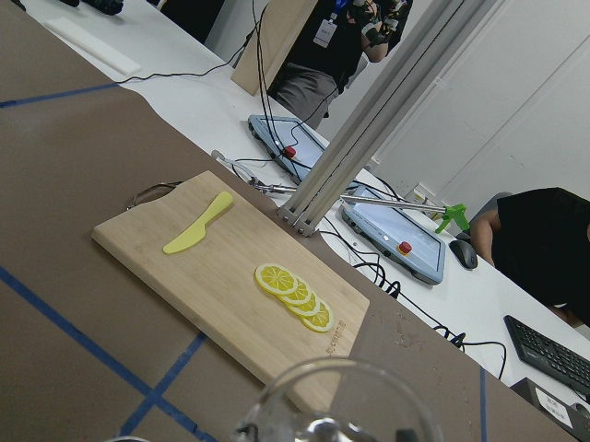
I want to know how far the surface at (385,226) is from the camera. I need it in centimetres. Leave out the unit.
108.9
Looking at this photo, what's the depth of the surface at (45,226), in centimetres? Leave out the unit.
46.5
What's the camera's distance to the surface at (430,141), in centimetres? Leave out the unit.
246.9
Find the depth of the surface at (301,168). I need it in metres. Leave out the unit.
1.066
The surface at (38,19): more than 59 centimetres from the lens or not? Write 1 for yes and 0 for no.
1
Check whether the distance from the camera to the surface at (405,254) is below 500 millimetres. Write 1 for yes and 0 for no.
0
